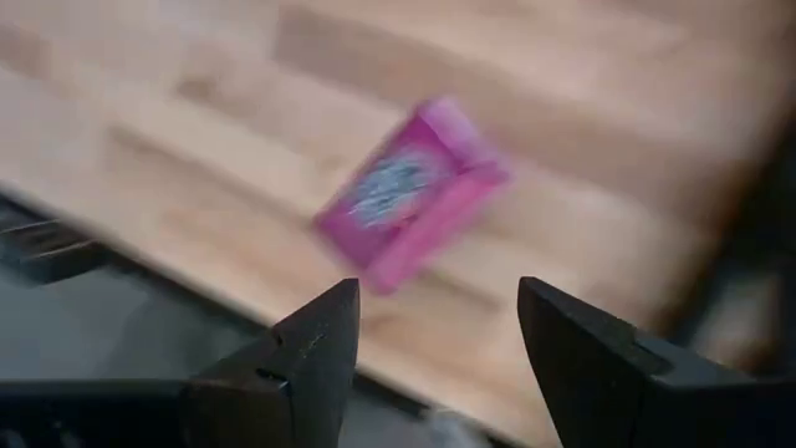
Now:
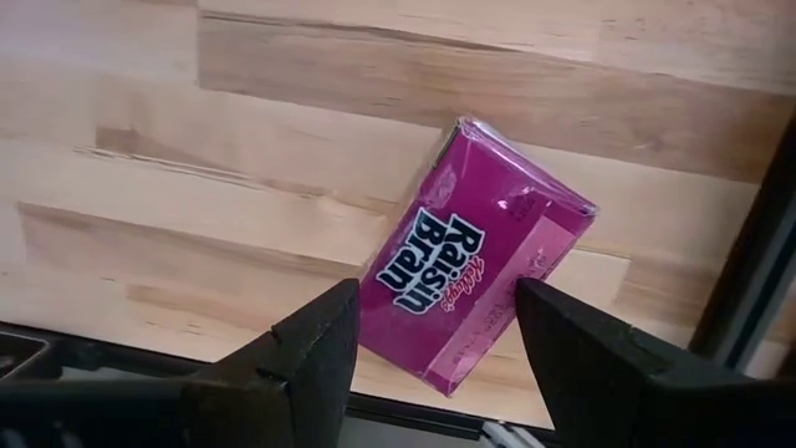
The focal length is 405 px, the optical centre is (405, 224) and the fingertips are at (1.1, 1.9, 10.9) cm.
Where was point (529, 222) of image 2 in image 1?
[454, 178]
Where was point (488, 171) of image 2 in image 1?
[434, 137]
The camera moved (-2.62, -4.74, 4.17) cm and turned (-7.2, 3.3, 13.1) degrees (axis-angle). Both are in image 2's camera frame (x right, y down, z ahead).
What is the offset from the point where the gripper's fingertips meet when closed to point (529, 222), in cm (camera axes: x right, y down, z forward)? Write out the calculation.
Match in image 1: (454, 178)
Lens distortion: small
Corrected for the turn = (454, 178) rotated by (7.2, -3.3, -13.1) degrees = (414, 119)
Shift in x = 414 − 529 = -115 px
Pixels from centre = 414 − 405 = 9 px
Depth = (focal length × move right − pixels from centre × move ahead) ÷ shift = (405 × (-2.62) − 9 × 4.17) ÷ (-115) = (-1061.1 − 37.53) ÷ (-115) = -1098.63 ÷ (-115) = 9.6 cm
Right of the camera = (x − centre x) × depth ÷ focal length = (529 − 405) × 9.6 ÷ 405 = 2.9 cm
Down from the camera = (y − centre y) × depth ÷ focal length = (222 − 224) × 9.6 ÷ 405 = 0.0 cm
From the fingertips = (right, down, depth) − fingertips = (2.9, 0.0, 9.6) − (1.1, 1.9, 10.9) = (1.8, -1.9, -1.3) cm
Between the fingers? no
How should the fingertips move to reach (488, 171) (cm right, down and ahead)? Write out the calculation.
Match in image 1: (434, 137)
Lens distortion: small
Corrected for the turn = (434, 137) rotated by (7.2, -3.3, -13.1) degrees = (384, 81)
Shift in x = 384 − 488 = -104 px
Pixels from centre = 384 − 405 = -21 px
Depth = (focal length × move right − pixels from centre × move ahead) ÷ shift = (405 × (-2.62) − (-21) × 4.17) ÷ (-104) = (-1061.1 − (-87.57)) ÷ (-104) = -973.53 ÷ (-104) = 9.4 cm
Right of the camera = (x − centre x) × depth ÷ focal length = (488 − 405) × 9.4 ÷ 405 = 1.9 cm
Down from the camera = (y − centre y) × depth ÷ focal length = (171 − 224) × 9.4 ÷ 405 = -1.2 cm
From the fingertips = (right, down, depth) − fingertips = (1.9, -1.2, 9.4) − (1.1, 1.9, 10.9) = (0.8, -3.1, -1.5) cm
Between the fingers? no
